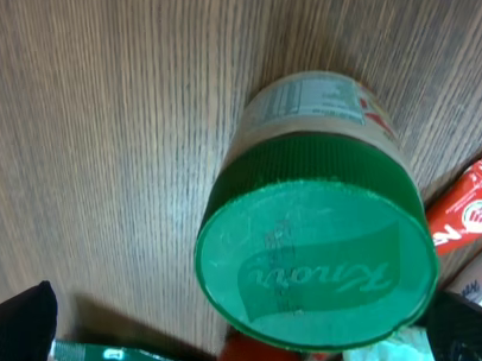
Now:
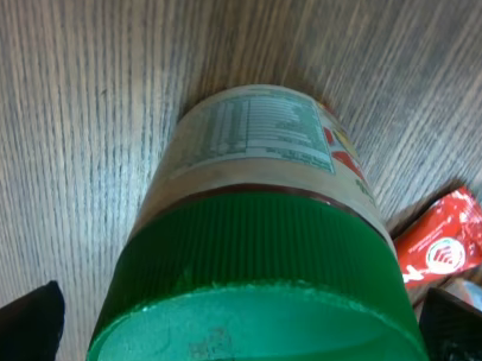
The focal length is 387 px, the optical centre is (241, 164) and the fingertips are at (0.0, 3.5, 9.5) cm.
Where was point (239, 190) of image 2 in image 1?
[293, 134]
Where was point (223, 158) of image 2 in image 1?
[282, 118]
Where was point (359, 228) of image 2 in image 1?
[381, 157]
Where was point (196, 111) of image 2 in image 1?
[260, 95]
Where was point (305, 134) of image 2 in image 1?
[344, 101]
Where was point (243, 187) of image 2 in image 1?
[296, 132]
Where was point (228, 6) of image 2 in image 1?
[282, 12]
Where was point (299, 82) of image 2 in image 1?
[341, 68]
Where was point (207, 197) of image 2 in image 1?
[271, 140]
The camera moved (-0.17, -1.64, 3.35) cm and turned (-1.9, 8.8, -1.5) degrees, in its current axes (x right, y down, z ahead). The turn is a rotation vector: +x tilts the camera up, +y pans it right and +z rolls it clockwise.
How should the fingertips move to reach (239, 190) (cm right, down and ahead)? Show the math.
In image 1: (293, 134)
Lens distortion: small
Without the rotation = (293, 134) rotated by (1.9, -8.8, 1.5) degrees = (234, 122)
Parallax in y = 122 - 190 = -68 px
Pixels from centre = 122 - 164 = -42 px
Depth = (focal length × move down - pixels from centre × move ahead) / parallax = (387 × (-1.64) - (-42) × 3.35) / (-68) = (-634.68 - (-140.7)) / (-68) = -493.98 / (-68) = 7.3 cm
Right of the camera = (x - centre x) × depth / focal length = (239 - 241) × 7.3 / 387 = 0.0 cm
Down from the camera = (y - centre y) × depth / focal length = (190 - 164) × 7.3 / 387 = 0.5 cm
From the fingertips = (right, down, depth) - fingertips = (0.0, 0.5, 7.3) - (0.0, 3.5, 9.5) = (0.0, -3.0, -2.2) cm
Between the fingers? no
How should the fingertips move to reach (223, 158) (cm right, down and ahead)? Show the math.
In image 1: (282, 118)
Lens distortion: small
Without the rotation = (282, 118) rotated by (1.9, -8.8, 1.5) degrees = (224, 105)
Parallax in y = 105 - 158 = -53 px
Pixels from centre = 105 - 164 = -59 px
Depth = (focal length × move down - pixels from centre × move ahead) / parallax = (387 × (-1.64) - (-59) × 3.35) / (-53) = (-634.68 - (-197.65)) / (-53) = -437.03 / (-53) = 8.2 cm
Right of the camera = (x - centre x) × depth / focal length = (223 - 241) × 8.2 / 387 = -0.4 cm
Down from the camera = (y - centre y) × depth / focal length = (158 - 164) × 8.2 / 387 = -0.1 cm
From the fingertips = (right, down, depth) - fingertips = (-0.4, -0.1, 8.2) - (0.0, 3.5, 9.5) = (-0.4, -3.6, -1.3) cm
Between the fingers? no
